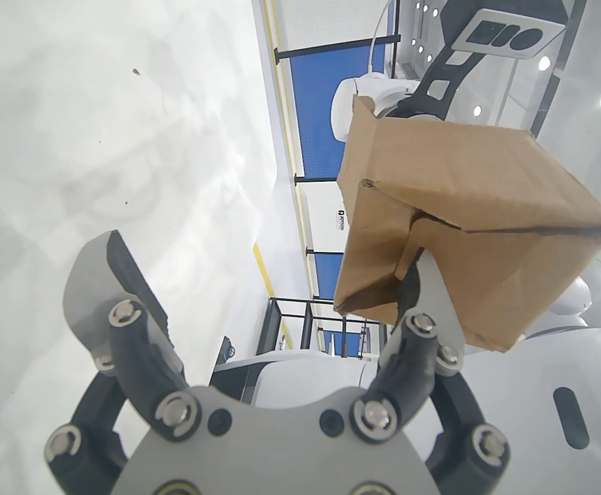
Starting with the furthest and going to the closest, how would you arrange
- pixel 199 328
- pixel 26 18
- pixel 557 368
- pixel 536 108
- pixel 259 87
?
pixel 536 108 > pixel 259 87 > pixel 557 368 > pixel 199 328 > pixel 26 18

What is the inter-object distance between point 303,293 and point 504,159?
413.5 cm

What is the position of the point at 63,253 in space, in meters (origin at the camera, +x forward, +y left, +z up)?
(0.142, 0.142, -0.004)

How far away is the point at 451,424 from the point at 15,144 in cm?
21.5

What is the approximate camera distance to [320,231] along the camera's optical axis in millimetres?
4275

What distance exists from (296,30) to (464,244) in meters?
3.026

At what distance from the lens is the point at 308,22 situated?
2285 mm

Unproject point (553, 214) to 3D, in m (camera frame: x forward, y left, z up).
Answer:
(0.092, -0.088, 0.011)

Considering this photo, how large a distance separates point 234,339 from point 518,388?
174.3 cm

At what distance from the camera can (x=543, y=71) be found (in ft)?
12.488

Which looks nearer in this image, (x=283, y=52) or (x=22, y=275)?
(x=22, y=275)

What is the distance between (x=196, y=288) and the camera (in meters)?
0.301

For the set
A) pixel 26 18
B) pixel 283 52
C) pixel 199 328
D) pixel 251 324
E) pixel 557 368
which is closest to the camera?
pixel 26 18

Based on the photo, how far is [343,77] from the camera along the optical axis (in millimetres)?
2598

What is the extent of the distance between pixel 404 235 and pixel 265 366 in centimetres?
50.1

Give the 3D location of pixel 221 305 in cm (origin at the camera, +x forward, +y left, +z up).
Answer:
(37.6, 11.4, -8.4)

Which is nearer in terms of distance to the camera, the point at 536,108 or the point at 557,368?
the point at 557,368

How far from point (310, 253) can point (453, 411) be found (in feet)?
14.721

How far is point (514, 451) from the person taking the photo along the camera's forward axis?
315 millimetres

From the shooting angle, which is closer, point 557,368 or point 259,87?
point 557,368

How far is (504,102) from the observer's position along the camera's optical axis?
453.6 centimetres

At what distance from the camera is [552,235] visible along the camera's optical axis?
0.096 metres

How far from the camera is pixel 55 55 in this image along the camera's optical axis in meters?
0.126
